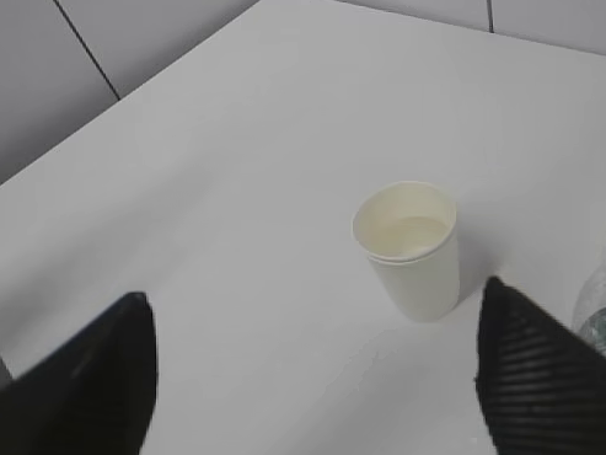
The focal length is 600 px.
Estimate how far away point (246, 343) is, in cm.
50.4
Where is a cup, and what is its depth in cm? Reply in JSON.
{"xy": [406, 224], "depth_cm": 46.2}
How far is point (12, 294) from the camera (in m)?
0.65
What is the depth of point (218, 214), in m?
0.64
